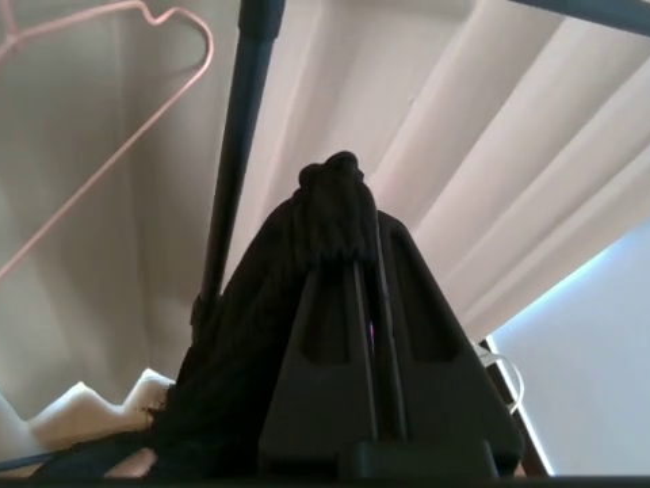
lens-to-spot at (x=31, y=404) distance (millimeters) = 980
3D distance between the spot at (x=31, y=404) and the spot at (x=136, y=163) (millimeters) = 754
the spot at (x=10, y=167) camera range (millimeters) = 500
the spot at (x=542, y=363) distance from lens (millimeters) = 1297
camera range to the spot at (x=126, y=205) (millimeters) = 613
